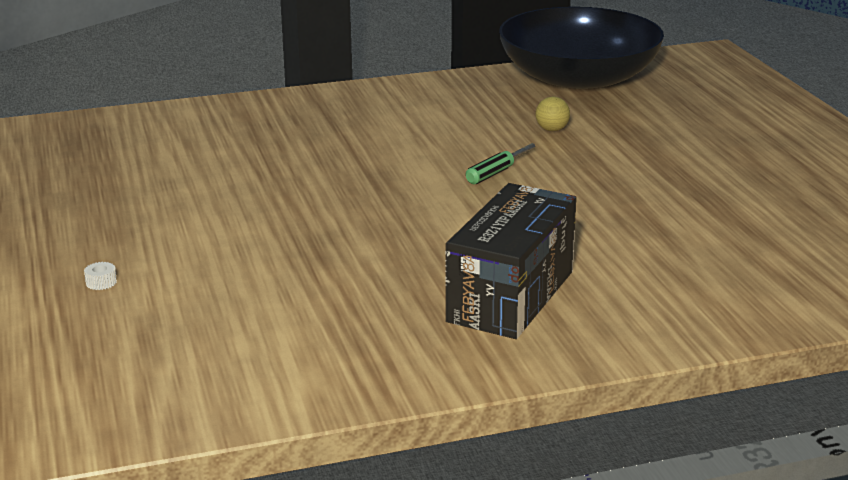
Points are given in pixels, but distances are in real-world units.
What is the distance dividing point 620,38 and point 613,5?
319.7 cm

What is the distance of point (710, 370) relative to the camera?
3.485ft

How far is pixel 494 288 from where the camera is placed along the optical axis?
3.556 feet

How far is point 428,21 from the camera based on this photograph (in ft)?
15.24

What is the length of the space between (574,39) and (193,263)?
2.231 ft

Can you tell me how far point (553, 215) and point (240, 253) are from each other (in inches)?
11.69

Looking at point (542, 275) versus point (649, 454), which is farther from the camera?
point (649, 454)

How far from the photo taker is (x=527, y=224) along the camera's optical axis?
1.11 meters

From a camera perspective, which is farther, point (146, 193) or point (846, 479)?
point (146, 193)

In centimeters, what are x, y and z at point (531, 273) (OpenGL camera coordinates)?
(8.7, -2.7, -109.5)

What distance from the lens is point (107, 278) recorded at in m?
1.17

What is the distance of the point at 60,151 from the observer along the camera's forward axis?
1444 mm

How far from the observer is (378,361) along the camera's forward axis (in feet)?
3.50

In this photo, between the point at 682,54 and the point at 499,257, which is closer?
the point at 499,257

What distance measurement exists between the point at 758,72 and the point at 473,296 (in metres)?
0.71

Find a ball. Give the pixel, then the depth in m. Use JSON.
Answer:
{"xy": [552, 113], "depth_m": 1.461}

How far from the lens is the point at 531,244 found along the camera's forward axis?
3.551 ft

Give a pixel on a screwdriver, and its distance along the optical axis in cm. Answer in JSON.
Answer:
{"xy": [494, 165], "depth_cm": 137.1}

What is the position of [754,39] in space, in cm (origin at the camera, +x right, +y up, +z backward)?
(109.1, 66.2, -445.5)
